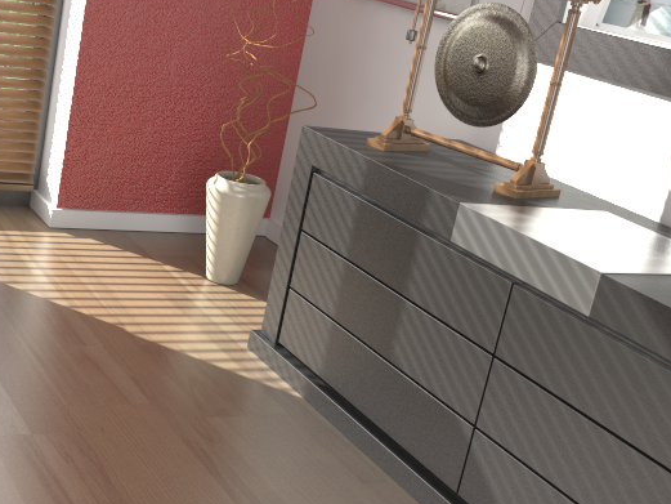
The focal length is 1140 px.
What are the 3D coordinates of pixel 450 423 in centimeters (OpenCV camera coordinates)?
(23, 34, 232)

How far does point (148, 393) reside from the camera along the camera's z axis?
2588 mm

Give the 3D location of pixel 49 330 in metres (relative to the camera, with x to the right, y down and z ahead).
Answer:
(-0.72, 0.20, 2.82)

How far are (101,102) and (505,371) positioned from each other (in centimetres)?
190

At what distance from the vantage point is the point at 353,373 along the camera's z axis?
2616 mm

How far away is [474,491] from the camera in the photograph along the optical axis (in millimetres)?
2257

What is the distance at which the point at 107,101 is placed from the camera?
3.61 meters

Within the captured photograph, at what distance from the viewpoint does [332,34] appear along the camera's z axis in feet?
12.4

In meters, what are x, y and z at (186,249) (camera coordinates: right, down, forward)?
(-0.49, -0.01, 3.72)

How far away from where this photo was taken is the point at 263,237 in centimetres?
405

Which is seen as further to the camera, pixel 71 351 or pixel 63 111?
pixel 63 111

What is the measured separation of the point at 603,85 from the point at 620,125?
114 mm

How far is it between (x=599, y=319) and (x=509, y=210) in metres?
0.40

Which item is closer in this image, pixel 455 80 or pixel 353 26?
pixel 455 80

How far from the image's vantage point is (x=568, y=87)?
287cm

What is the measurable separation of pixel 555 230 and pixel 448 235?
0.22 meters

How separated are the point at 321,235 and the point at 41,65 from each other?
1403 mm

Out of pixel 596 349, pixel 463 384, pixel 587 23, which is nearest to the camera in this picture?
pixel 596 349

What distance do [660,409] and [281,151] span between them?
2.32 meters

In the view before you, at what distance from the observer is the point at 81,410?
2.43m

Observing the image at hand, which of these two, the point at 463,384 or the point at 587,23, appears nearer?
the point at 463,384

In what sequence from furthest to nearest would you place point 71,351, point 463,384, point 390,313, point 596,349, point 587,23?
point 587,23, point 71,351, point 390,313, point 463,384, point 596,349

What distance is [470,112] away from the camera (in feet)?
8.66
